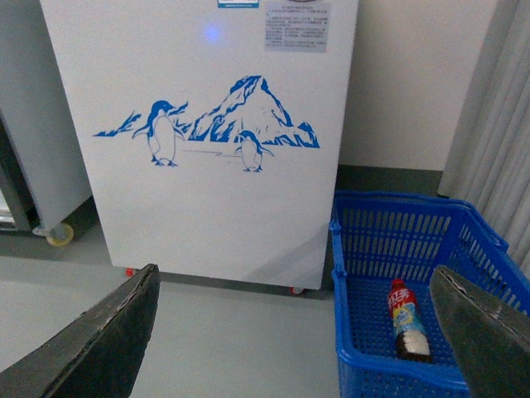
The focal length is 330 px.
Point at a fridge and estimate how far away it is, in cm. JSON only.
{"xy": [203, 141], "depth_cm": 63.1}
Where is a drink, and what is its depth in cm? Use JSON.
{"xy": [407, 322], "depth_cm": 67.0}
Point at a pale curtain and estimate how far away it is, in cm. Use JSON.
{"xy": [489, 109], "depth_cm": 90.2}
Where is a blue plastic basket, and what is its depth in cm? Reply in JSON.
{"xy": [364, 368], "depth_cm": 45.6}
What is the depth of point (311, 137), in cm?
60.5
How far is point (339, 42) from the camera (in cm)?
52.4
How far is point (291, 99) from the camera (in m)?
0.575
